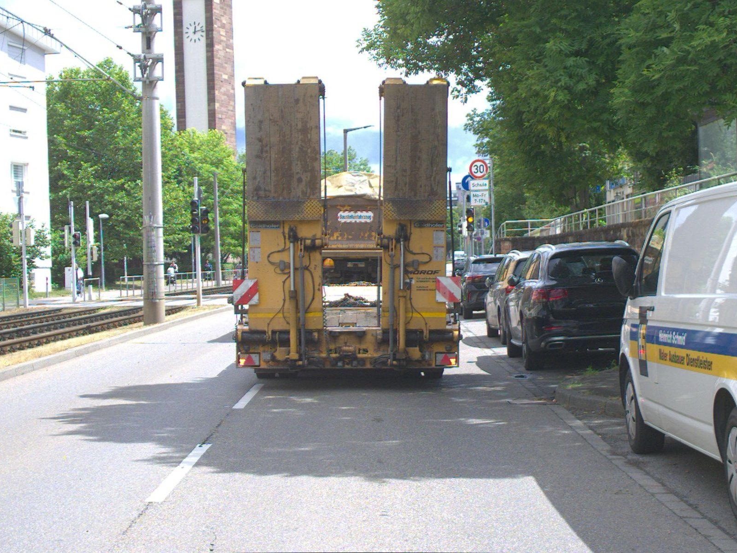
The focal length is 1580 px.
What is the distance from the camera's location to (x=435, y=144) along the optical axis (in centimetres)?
1728

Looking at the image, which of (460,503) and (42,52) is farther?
(42,52)

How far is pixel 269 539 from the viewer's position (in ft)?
28.4

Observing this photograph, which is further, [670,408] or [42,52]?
[42,52]

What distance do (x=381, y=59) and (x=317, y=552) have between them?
12372 millimetres

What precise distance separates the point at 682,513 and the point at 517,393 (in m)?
8.32

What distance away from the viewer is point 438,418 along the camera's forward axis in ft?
49.9

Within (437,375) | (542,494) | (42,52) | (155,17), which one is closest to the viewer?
(542,494)

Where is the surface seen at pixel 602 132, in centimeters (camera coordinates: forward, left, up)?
(1391, -206, 126)

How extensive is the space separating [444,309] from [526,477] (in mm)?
6336

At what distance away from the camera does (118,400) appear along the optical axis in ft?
56.5

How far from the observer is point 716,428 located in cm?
942

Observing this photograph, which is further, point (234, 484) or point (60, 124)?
point (60, 124)

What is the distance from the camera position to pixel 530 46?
51.9 feet

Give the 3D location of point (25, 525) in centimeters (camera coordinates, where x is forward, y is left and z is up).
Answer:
(909, 198, -142)

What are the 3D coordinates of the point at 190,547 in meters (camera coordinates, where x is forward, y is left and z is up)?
(8.41, 0.95, -1.44)

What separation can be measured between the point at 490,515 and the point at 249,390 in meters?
9.04

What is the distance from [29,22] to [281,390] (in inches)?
2363

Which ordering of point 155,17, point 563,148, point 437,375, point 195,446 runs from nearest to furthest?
point 195,446, point 563,148, point 437,375, point 155,17

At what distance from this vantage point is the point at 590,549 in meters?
8.34

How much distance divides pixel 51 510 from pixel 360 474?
2.56 m

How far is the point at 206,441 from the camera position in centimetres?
1333

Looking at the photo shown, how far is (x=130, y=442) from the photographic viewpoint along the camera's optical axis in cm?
1331
